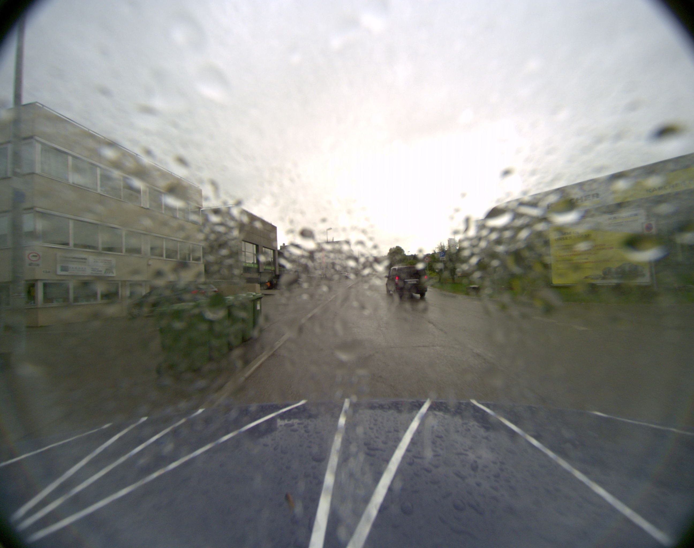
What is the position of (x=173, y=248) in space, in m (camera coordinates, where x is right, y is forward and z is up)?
(-15.24, 21.20, 2.43)

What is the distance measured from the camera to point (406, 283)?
12923 millimetres

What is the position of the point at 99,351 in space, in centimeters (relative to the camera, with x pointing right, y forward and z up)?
(-593, 580, -178)

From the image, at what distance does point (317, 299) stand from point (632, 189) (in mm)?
25624

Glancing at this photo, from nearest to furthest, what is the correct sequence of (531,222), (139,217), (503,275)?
1. (139,217)
2. (531,222)
3. (503,275)

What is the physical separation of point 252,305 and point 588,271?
663 inches

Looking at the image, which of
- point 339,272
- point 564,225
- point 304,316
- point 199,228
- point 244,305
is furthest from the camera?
point 339,272

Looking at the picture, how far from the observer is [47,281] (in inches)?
436

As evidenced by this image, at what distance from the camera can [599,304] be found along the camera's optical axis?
10298 millimetres

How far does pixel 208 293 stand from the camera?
36.2 feet

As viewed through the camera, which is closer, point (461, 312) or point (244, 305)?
point (244, 305)

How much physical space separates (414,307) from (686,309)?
30.1ft

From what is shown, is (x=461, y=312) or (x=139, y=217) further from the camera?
(x=139, y=217)

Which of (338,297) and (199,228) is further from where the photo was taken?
(199,228)

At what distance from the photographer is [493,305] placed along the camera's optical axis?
10.7m

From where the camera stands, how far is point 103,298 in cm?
1469

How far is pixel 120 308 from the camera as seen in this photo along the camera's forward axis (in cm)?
1413

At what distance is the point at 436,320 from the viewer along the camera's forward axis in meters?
7.94

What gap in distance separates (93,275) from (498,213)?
33870 millimetres

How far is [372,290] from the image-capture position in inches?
809

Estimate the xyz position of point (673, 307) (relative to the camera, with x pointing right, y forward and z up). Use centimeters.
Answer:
(1220, 916, -117)

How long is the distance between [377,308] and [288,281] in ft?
54.6

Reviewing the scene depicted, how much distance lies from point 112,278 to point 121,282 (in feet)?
2.14
